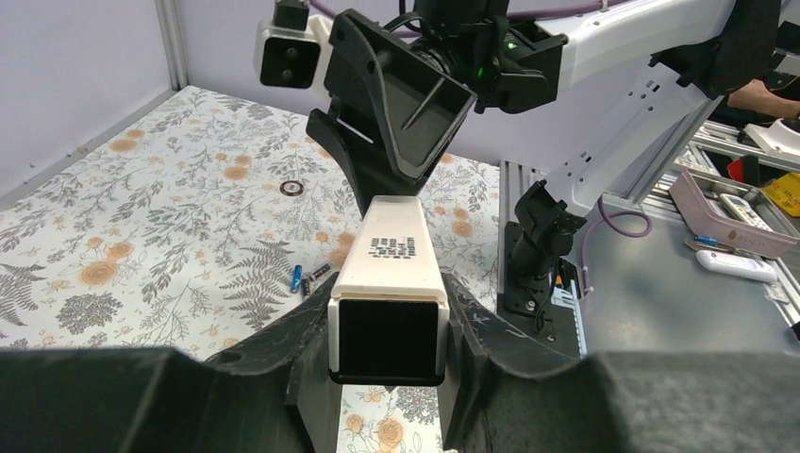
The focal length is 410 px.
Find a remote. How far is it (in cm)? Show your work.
Location: (724, 263)
Endpoints: (696, 257), (776, 274)
Apparent size = sqrt((776 - 696)^2 + (274 - 257)^2) = 82 px
Real size: about 14.5 cm
Distance from the camera = focal length * real size / apparent size = 410 * 14.5 / 82 = 72.5 cm
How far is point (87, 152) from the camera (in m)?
0.675
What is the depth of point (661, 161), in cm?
79.5
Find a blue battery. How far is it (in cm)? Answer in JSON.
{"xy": [298, 268], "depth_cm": 57.0}
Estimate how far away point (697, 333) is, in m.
0.626
